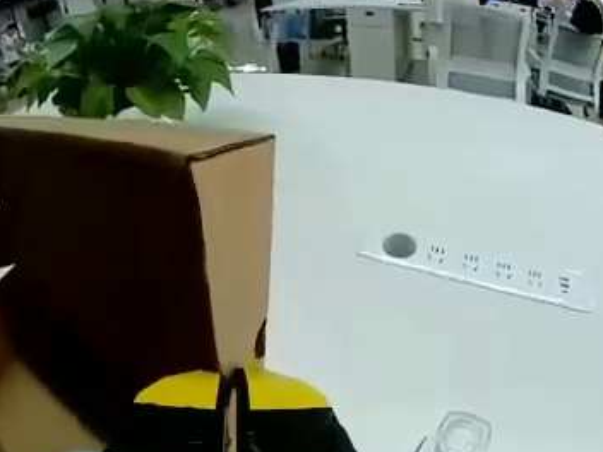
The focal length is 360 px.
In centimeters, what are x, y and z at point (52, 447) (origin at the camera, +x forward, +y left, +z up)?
(21.8, 20.4, -20.5)

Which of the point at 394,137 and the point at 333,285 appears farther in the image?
the point at 394,137

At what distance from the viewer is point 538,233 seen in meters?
0.403

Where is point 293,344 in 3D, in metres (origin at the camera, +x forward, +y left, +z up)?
(0.320, 0.004, -0.109)

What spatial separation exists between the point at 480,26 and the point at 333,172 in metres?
1.633

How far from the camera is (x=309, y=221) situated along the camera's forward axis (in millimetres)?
456

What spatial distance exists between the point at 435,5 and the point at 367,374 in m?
2.381

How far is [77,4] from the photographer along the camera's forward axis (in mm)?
4378

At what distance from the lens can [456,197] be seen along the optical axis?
0.473 meters

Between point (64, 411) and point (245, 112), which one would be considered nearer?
point (64, 411)

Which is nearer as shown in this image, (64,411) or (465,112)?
(64,411)

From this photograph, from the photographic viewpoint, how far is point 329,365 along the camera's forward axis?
30.1 cm

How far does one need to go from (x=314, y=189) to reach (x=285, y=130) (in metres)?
0.207

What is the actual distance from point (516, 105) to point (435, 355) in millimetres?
710

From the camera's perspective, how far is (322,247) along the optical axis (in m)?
0.419

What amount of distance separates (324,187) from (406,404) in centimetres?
32.4

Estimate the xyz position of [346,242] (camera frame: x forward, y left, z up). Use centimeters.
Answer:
(42.3, -5.4, -1.9)

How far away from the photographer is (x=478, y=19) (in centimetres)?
150.1

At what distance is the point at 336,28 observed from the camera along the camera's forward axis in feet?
12.548

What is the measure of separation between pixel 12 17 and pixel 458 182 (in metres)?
6.753

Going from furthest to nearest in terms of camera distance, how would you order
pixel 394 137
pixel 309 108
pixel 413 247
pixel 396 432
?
1. pixel 309 108
2. pixel 394 137
3. pixel 413 247
4. pixel 396 432

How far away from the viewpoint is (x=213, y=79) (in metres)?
0.502

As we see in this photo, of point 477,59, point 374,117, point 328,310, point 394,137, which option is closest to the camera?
point 328,310
